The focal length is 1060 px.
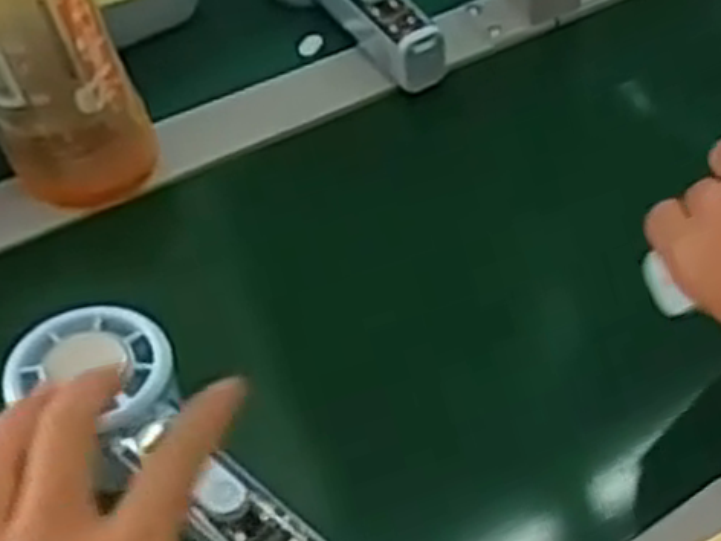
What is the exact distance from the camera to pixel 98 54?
0.544 metres

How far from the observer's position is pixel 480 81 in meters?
0.979

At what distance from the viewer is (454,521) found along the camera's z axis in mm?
1148

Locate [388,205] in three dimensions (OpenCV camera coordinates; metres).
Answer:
(0.035, -0.064, 1.098)

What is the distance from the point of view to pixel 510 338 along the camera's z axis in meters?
1.061

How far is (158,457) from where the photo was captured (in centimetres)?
37.4

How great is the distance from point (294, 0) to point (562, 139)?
13.61 inches

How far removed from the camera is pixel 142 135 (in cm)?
58.4

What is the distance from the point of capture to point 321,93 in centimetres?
63.5

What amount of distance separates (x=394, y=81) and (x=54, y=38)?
17.7 centimetres

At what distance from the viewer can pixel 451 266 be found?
1.084 metres

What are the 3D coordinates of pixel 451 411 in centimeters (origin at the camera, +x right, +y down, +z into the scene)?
(9.8, 14.7, 112.3)

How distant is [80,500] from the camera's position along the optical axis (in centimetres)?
36.8

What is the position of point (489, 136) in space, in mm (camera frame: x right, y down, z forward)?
(123, -124, 1001)
